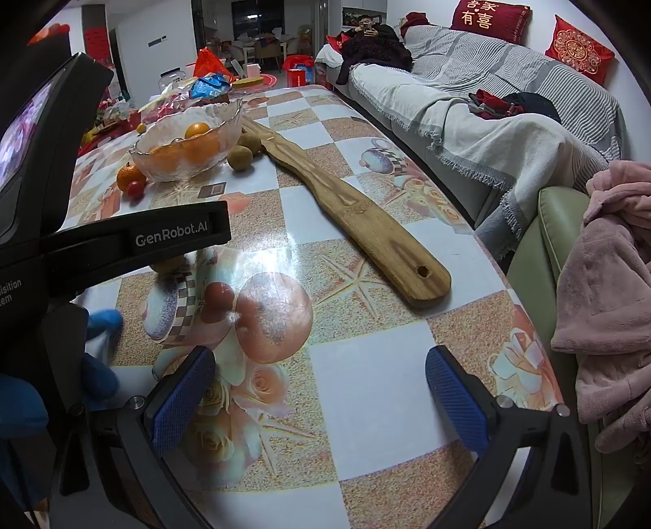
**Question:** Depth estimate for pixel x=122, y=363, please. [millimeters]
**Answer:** I'd estimate 106 mm.

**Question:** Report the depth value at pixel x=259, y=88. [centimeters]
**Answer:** Somewhere near 61.2 cm.

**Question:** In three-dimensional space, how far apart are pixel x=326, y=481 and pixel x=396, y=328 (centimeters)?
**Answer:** That's roughly 8.2 cm.

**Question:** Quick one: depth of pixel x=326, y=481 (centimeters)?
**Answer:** Close to 8.0 cm.

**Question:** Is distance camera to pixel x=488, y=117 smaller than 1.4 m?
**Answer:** yep

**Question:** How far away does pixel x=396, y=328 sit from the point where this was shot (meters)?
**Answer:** It's about 0.121 m away.

